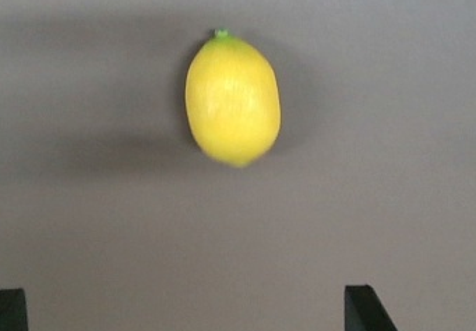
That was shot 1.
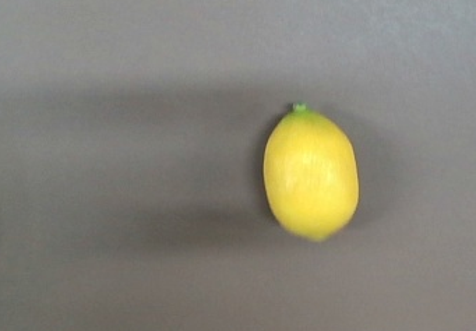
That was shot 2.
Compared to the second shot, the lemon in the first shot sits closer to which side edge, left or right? left
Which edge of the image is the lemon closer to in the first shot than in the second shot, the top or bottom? top
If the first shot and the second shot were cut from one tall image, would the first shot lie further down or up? down
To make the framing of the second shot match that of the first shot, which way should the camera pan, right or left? right
